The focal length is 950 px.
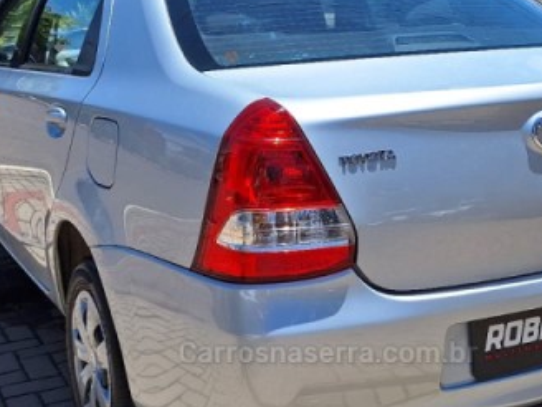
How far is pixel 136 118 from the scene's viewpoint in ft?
8.90

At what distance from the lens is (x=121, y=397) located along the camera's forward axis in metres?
2.97

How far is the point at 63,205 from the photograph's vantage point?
3204 millimetres

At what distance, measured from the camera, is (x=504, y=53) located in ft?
9.40

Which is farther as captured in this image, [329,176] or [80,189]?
[80,189]

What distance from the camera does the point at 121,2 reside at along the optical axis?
3068mm

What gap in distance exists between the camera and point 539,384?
2.64 metres

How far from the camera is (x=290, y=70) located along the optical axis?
2.61 metres

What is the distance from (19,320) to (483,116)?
2.84 metres

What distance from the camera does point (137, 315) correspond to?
2700 millimetres

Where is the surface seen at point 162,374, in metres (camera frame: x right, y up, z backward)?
(-0.29, -0.46, -2.64)

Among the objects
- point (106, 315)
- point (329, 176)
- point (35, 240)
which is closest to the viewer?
point (329, 176)

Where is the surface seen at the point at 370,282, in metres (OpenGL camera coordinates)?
(0.25, -0.19, -2.39)

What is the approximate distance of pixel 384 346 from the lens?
2.39 meters

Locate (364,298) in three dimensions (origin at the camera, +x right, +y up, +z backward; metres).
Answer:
(0.23, -0.23, -2.38)

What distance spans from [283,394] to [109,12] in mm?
1445

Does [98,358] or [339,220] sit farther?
[98,358]

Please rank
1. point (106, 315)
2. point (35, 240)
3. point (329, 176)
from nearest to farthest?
point (329, 176)
point (106, 315)
point (35, 240)

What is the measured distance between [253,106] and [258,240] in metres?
0.33

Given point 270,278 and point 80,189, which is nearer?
point 270,278

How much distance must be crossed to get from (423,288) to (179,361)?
67cm

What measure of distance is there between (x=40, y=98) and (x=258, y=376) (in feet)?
5.24

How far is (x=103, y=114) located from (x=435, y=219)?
109 centimetres
